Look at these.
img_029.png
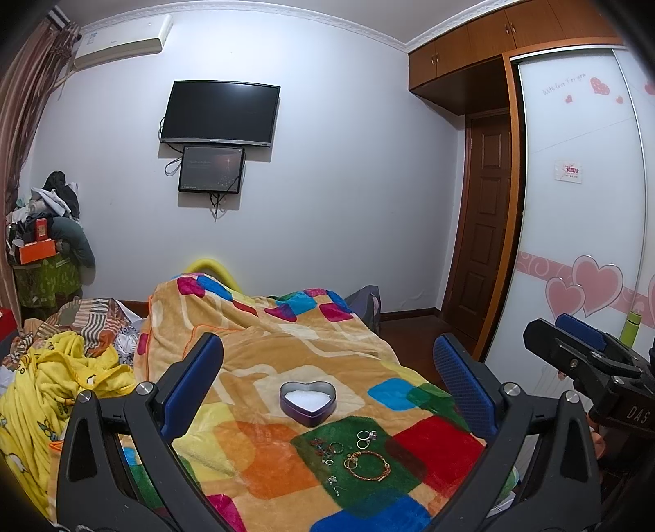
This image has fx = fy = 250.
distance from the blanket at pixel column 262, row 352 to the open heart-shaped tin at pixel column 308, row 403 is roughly eighteen centimetres
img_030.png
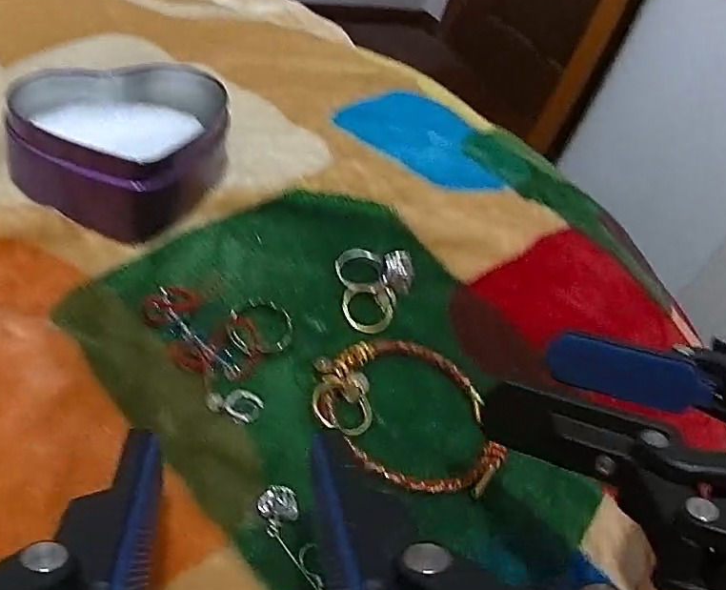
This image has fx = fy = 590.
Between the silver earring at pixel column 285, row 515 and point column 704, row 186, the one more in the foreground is the silver earring at pixel column 285, row 515.
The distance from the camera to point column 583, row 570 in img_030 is seventeen centimetres.
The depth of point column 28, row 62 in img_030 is twenty-seven centimetres.
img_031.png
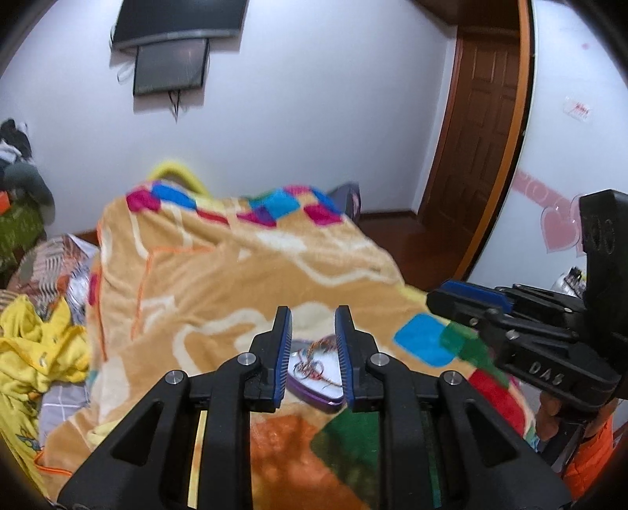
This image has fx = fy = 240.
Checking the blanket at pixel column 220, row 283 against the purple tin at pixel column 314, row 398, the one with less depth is the purple tin.
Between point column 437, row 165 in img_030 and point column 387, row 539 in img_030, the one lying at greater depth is point column 437, row 165 in img_030.
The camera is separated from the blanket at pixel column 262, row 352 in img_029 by fifty-two centimetres.
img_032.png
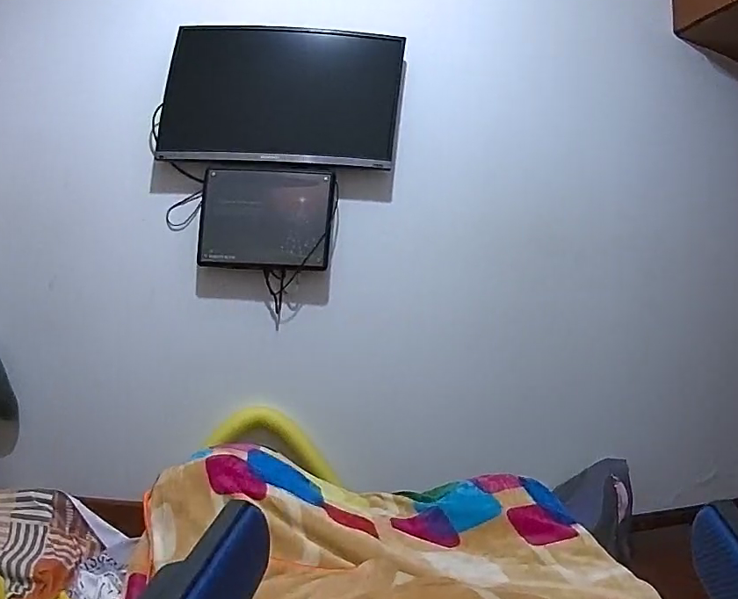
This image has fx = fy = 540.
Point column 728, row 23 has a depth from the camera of one hundred forty-nine centimetres.
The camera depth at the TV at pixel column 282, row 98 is one hundred fifty-three centimetres.
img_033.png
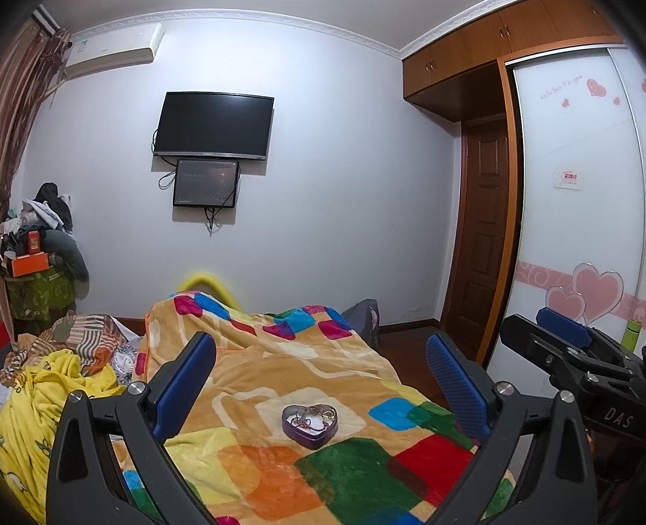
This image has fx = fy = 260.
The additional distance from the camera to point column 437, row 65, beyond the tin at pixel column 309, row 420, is ninety-two centimetres.
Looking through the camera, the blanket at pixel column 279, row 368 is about fifty-five centimetres away.
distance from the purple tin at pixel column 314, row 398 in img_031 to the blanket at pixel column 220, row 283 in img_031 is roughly twenty-three centimetres
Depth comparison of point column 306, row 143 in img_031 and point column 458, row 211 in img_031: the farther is point column 458, row 211 in img_031.
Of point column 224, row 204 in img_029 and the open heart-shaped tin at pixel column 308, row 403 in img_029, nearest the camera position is the open heart-shaped tin at pixel column 308, row 403 in img_029.
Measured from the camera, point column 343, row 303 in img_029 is one hundred two centimetres away.
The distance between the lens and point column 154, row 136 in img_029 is one hundred seventeen centimetres.
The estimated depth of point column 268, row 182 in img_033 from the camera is one hundred fifty-six centimetres.
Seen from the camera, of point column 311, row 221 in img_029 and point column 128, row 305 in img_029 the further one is point column 311, row 221 in img_029.
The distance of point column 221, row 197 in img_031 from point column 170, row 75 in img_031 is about eighty-two centimetres.
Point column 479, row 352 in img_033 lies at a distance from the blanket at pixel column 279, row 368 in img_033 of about one hundred fifteen centimetres.
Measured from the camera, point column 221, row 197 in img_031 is one hundred forty centimetres away.
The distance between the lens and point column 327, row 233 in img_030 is twenty-four centimetres.
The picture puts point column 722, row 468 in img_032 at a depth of one hundred eighty-six centimetres.
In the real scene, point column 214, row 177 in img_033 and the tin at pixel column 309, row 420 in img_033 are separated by one hundred thirty-nine centimetres, point to point.
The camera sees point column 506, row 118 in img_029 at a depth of one hundred forty-five centimetres.
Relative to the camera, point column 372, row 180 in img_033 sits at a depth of one hundred eighty-one centimetres.
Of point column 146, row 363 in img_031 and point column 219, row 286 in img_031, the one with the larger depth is point column 219, row 286 in img_031.
